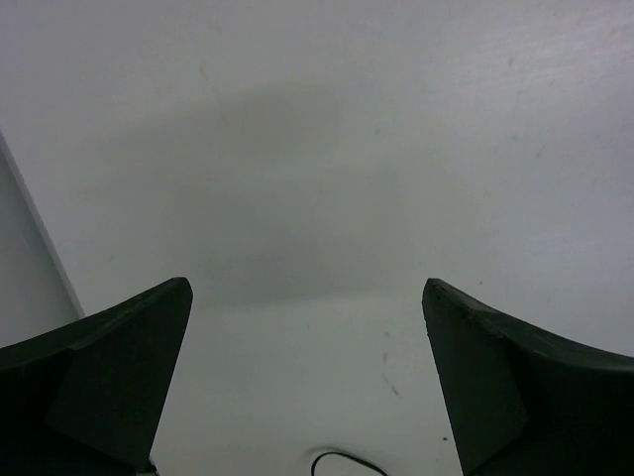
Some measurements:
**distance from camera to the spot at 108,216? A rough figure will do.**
Estimated at 32cm.

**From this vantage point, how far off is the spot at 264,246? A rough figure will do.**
The spot at 264,246 sits about 31cm away.

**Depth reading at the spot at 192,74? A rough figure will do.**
I'd estimate 27cm.

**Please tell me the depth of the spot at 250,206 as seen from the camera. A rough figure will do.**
The camera is 30cm from the spot at 250,206.

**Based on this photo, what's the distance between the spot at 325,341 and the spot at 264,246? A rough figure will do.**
Roughly 10cm in a straight line.

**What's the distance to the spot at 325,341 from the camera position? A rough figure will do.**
Close to 32cm.

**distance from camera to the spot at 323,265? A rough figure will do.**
That's 30cm.

